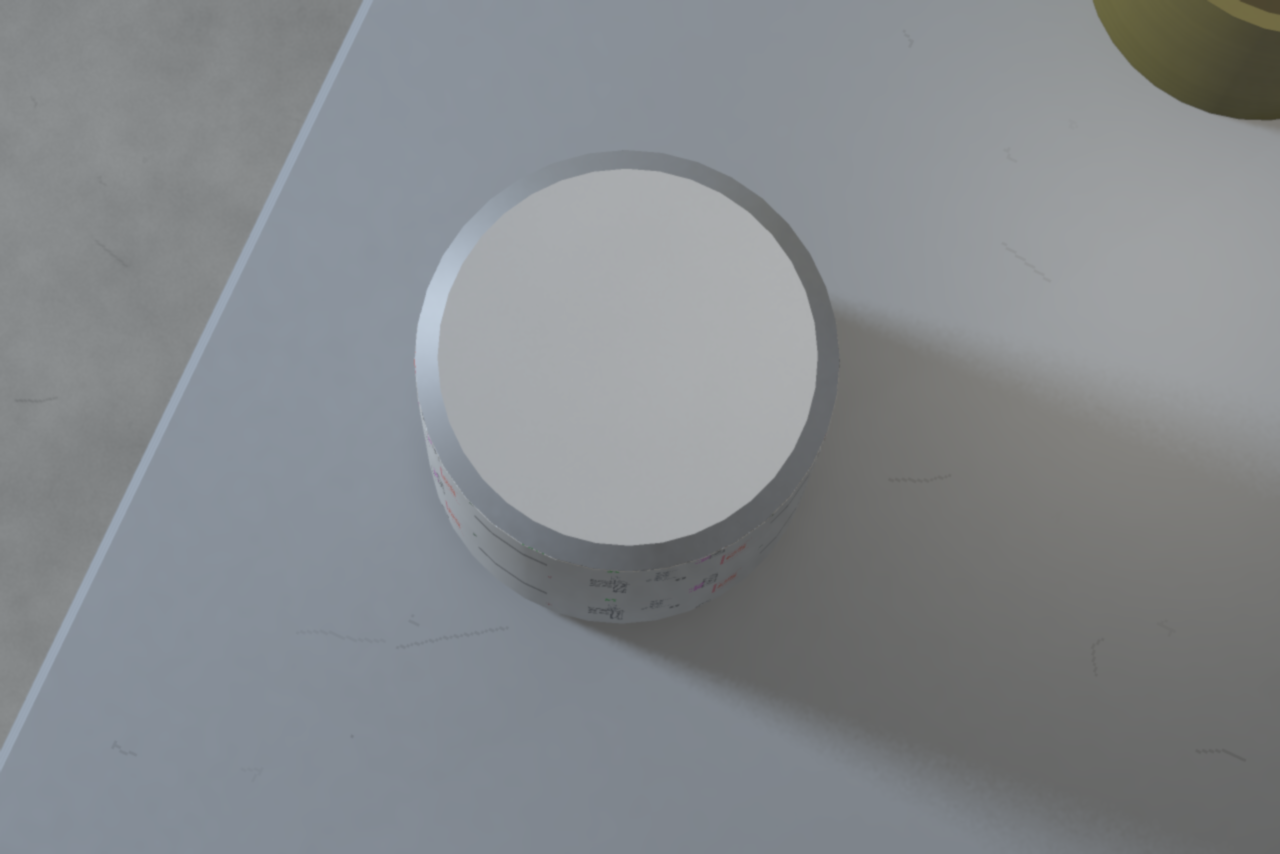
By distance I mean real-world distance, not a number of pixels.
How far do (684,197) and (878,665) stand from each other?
13.8 centimetres

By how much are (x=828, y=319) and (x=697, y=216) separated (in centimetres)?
2.9

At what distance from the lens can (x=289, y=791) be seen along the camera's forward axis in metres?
1.092

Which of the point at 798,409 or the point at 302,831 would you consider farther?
the point at 302,831

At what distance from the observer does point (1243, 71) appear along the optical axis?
1.066 meters

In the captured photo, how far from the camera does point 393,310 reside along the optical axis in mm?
1104

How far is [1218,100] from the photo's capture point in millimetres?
1097

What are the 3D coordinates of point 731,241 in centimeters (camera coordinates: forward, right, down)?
(99.5, 1.6, -3.2)

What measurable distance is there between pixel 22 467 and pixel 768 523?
1004 millimetres

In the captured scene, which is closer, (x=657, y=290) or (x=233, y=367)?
(x=657, y=290)

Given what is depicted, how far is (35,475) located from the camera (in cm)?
198.2

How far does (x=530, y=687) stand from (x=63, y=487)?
2.967ft

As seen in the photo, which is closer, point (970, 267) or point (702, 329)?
point (702, 329)

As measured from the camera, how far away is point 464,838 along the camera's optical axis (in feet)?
3.582

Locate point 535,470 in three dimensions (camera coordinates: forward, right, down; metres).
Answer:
(0.990, -0.018, 0.008)

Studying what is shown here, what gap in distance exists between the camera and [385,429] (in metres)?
1.101

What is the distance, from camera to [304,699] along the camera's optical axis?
1.094m
